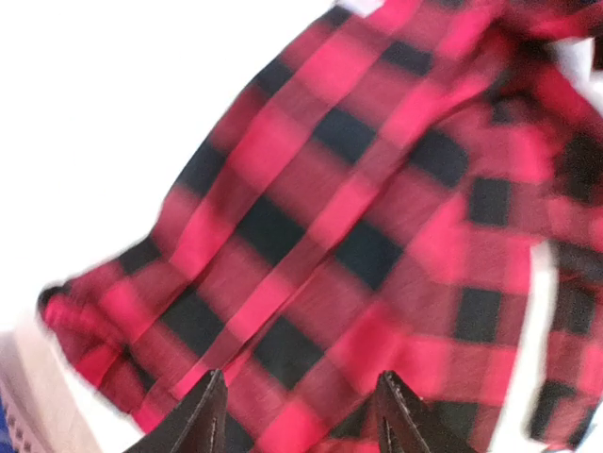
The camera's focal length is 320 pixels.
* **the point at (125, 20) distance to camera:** 29 centimeters
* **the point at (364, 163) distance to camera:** 19 centimeters
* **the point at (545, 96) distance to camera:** 18 centimeters
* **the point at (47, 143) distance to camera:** 26 centimeters
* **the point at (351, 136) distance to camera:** 20 centimeters
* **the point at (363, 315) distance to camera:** 19 centimeters
